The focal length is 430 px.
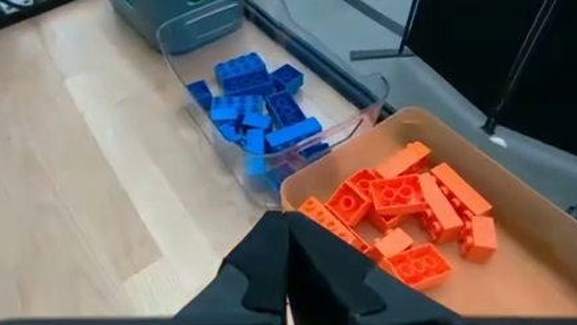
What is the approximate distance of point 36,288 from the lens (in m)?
0.41

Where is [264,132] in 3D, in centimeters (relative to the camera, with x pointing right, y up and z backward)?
(-2.8, 3.4, -48.8)

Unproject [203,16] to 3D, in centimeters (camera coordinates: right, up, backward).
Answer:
(-12.0, 20.7, -59.6)

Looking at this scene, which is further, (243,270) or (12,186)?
(12,186)

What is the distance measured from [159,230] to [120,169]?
0.10 m

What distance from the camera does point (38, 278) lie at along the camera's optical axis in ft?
1.36

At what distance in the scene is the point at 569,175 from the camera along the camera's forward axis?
5.005 ft

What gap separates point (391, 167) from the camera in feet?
1.48

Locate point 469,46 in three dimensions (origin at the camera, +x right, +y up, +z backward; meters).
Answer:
(0.633, 0.408, -1.567)

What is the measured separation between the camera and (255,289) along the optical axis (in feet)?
0.22

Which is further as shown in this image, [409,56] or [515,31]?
[409,56]

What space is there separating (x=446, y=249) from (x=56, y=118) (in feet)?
1.65

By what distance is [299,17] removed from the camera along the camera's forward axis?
212.4 centimetres

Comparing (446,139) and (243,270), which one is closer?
(243,270)

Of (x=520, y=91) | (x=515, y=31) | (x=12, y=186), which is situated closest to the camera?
(x=12, y=186)

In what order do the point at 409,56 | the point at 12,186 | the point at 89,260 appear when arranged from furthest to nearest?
the point at 409,56, the point at 12,186, the point at 89,260

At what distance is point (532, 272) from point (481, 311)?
0.07 metres

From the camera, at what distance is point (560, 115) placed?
1.44 metres

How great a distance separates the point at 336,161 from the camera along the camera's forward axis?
1.426 feet

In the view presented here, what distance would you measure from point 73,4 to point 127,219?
485mm

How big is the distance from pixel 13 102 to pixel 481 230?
0.61 m

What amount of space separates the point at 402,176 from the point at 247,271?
389 mm

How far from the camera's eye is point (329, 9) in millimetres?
2161
